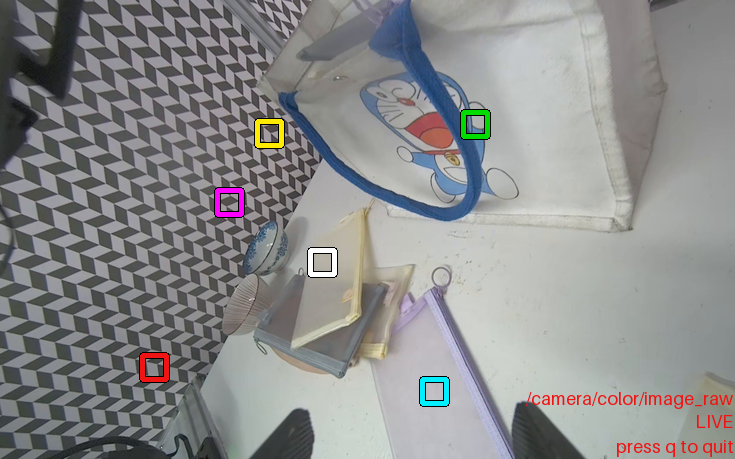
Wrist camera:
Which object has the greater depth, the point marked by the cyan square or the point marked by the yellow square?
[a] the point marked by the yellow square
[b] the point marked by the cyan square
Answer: a
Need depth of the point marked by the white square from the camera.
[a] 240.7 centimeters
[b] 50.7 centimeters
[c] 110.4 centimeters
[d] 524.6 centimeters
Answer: b
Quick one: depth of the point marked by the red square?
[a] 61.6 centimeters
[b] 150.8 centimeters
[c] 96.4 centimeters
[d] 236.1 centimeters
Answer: a
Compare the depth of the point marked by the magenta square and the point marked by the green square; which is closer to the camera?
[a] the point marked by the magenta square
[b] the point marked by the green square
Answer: b
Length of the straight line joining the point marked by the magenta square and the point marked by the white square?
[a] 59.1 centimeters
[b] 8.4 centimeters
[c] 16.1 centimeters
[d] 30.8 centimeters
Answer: d
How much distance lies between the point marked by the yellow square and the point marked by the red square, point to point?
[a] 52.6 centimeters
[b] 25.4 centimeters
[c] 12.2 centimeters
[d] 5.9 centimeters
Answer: a
